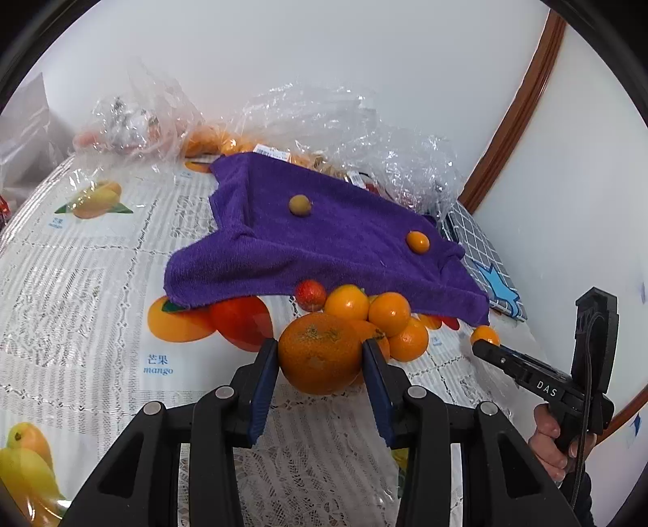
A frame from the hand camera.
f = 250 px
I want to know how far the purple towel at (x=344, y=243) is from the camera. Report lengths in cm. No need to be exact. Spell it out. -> Twenty-eight centimetres
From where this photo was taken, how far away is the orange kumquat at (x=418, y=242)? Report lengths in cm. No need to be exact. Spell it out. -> Thirty-five centimetres
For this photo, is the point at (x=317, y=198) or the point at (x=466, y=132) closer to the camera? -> The point at (x=317, y=198)
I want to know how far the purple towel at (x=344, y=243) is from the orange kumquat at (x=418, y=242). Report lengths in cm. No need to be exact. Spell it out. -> Fourteen centimetres
